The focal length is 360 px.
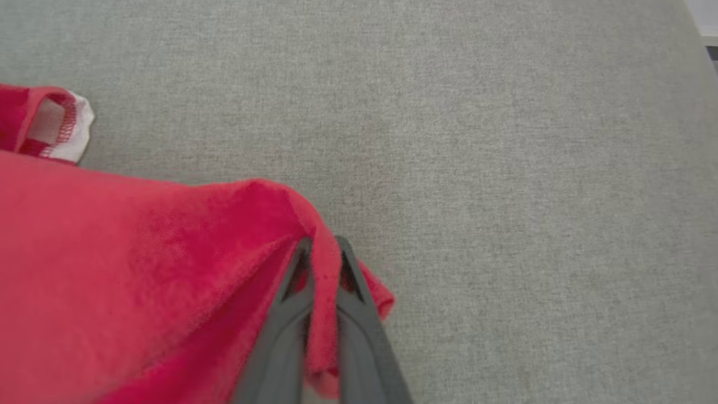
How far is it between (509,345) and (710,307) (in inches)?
4.03

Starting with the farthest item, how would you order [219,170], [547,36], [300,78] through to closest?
[547,36] > [300,78] > [219,170]

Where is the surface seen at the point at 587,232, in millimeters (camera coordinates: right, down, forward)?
(108, 14, 179)

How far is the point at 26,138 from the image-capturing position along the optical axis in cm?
14.6

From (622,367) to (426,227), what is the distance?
0.333 ft

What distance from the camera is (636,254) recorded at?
0.179 metres

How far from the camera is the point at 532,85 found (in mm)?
201

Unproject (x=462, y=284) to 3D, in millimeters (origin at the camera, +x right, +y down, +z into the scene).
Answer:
(45, 37, 163)

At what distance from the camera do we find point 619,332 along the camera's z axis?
0.166 m

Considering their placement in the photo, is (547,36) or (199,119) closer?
(199,119)

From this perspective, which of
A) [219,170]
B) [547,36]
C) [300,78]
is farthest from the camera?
[547,36]

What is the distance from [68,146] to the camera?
156 mm

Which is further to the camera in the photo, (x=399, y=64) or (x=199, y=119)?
(x=399, y=64)

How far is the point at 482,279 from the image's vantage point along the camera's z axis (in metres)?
0.165

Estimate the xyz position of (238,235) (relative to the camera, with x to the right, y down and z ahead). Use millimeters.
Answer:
(-44, 13, 128)

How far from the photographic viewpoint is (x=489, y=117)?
0.191 m

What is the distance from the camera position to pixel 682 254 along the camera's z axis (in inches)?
7.19

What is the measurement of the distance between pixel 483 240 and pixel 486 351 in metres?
0.048

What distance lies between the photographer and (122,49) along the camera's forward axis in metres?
0.181

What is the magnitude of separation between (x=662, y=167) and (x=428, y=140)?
12.7 centimetres

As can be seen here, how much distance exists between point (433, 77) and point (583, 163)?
88 mm

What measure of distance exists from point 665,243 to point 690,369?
56mm

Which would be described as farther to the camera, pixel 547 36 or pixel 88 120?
pixel 547 36
